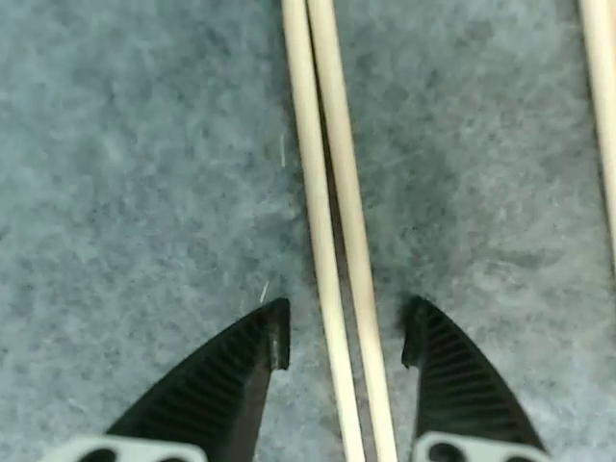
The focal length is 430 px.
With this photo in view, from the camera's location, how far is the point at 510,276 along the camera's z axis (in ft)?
0.39

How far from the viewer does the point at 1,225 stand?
108 millimetres

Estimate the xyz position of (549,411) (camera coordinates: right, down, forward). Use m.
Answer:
(0.067, 0.052, 0.126)

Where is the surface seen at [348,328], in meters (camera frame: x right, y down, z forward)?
(0.008, 0.026, 0.118)

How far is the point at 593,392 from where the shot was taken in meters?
0.13

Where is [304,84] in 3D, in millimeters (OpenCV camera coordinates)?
(-4, -35, 104)

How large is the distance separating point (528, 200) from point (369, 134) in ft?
0.15

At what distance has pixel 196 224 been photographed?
11.0 centimetres

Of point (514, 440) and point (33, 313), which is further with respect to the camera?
point (33, 313)

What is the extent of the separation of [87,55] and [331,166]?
6.3 cm

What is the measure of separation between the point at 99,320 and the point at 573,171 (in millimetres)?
129

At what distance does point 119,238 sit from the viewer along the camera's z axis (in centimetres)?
11.0

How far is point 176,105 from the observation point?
0.344ft

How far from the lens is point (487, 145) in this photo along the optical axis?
0.11 m

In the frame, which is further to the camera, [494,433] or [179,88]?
[179,88]

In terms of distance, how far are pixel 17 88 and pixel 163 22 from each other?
3.8 centimetres

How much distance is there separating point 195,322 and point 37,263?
0.04 metres

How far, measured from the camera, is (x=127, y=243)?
0.363 ft

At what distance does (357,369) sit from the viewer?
12.0 centimetres
